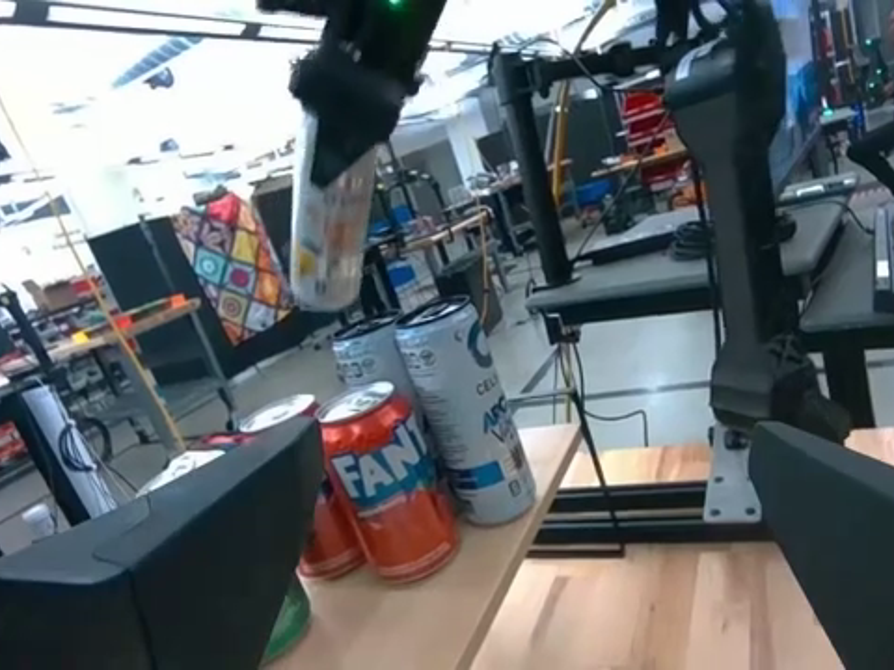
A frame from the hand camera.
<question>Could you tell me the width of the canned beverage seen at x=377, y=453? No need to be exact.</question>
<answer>Something like 57 mm.</answer>
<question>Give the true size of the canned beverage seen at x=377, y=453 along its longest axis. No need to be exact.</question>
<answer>I'd say 128 mm.</answer>
